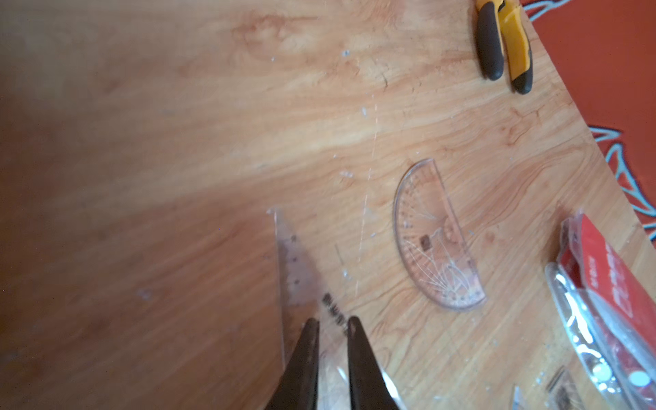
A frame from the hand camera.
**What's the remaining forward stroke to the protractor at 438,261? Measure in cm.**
5.4 cm

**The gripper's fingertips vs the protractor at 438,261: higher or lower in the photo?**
lower

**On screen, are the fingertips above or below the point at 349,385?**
above

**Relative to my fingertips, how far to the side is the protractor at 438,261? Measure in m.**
right: 0.070 m

